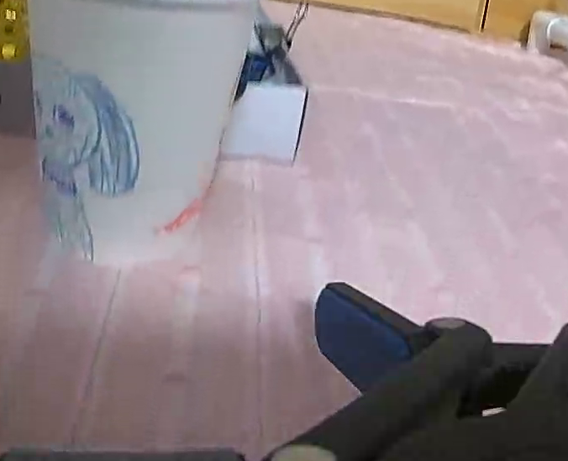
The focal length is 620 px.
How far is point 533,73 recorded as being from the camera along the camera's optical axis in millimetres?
495

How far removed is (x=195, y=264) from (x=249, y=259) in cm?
1.9

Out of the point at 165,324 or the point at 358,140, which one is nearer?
the point at 165,324

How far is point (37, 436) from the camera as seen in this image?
0.429ft

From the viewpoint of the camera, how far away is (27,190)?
21.3 cm

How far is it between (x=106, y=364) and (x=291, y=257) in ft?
0.266

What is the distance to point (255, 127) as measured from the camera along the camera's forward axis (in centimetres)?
26.5

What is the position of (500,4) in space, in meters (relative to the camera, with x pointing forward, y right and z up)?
(0.596, 0.235, 0.219)

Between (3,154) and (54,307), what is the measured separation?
3.70 inches

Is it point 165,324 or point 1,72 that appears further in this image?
point 1,72

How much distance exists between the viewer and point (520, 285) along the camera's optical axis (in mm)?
225

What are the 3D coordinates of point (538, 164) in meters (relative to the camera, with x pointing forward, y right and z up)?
(0.327, 0.143, 0.031)

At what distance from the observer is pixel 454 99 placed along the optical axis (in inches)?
15.65

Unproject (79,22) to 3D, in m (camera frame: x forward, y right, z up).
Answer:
(0.146, -0.051, 0.052)

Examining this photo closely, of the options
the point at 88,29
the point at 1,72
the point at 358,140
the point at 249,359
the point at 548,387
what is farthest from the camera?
the point at 358,140

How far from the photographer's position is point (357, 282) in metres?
0.210

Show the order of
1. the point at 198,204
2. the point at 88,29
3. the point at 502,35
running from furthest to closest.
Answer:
1. the point at 502,35
2. the point at 198,204
3. the point at 88,29

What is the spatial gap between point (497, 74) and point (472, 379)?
43.7cm

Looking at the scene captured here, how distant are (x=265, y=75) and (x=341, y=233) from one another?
10.0cm

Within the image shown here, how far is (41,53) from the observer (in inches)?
6.23

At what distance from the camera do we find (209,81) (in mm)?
165

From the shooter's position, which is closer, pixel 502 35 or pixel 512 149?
pixel 512 149
